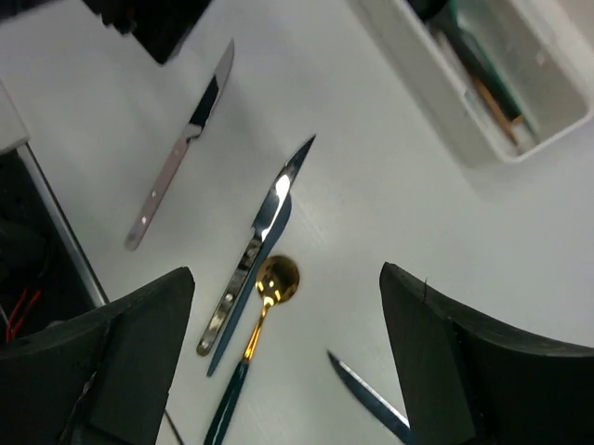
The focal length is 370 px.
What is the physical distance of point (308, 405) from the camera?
1.071 feet

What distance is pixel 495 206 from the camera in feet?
1.16

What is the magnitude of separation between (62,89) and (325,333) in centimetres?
35.8

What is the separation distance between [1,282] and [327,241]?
0.28 meters

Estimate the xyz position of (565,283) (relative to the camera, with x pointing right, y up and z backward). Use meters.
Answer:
(0.255, -0.058, -0.343)

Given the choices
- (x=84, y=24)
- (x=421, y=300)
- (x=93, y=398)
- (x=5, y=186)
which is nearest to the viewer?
(x=93, y=398)

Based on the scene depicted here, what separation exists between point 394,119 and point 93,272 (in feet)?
1.08

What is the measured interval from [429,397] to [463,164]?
0.31 metres

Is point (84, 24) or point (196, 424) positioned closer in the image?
point (196, 424)

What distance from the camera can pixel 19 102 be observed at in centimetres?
37.1

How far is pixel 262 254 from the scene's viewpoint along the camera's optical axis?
1.132 ft

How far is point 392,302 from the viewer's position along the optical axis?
134 millimetres

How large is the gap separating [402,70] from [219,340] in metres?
0.31

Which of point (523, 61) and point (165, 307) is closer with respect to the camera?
point (165, 307)

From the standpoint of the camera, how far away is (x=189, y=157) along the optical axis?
362 millimetres

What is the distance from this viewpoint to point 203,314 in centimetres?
33.9

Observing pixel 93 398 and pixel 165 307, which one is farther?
pixel 165 307

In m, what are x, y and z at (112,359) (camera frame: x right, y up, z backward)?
(-0.044, -0.033, -0.087)

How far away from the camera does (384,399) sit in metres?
0.33

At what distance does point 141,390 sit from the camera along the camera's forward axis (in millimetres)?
103

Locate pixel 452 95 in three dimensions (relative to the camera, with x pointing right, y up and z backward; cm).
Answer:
(13.2, 10.9, -31.1)

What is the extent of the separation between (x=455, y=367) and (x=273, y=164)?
300 millimetres

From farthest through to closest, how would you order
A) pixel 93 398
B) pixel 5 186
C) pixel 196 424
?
pixel 5 186 > pixel 196 424 > pixel 93 398
